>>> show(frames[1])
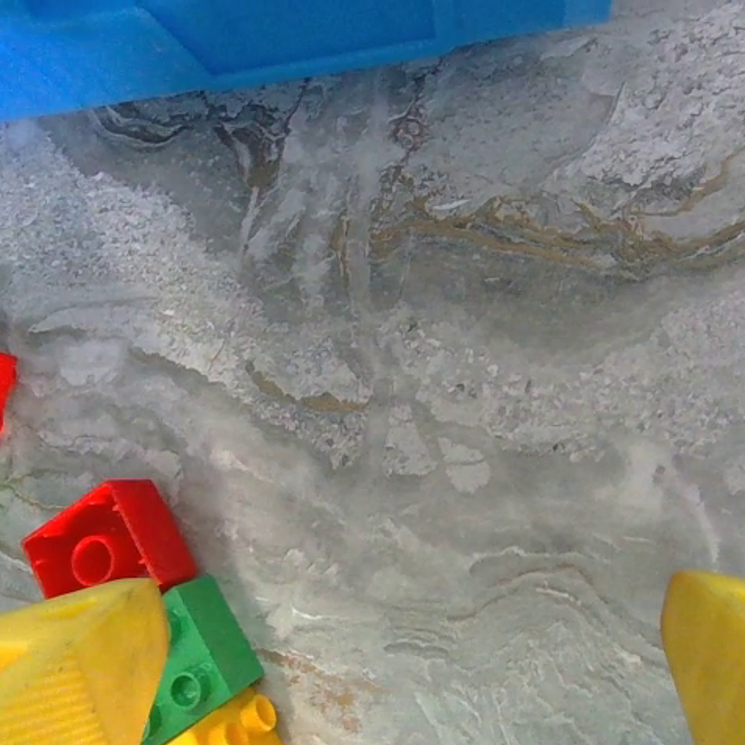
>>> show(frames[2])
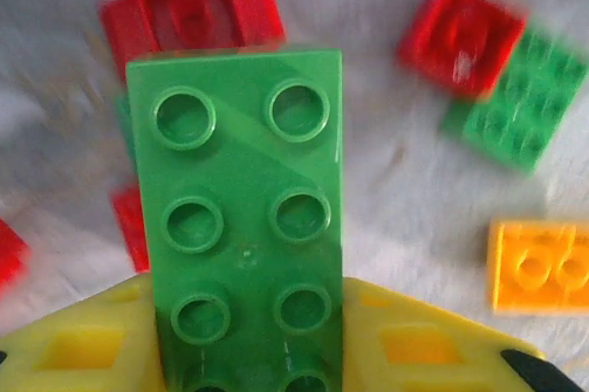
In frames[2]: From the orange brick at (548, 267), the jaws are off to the left as seen in the photo.
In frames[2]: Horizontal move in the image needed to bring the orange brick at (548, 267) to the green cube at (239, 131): left.
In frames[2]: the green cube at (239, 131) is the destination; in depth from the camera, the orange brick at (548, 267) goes closer
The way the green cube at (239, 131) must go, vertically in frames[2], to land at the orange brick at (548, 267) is down.
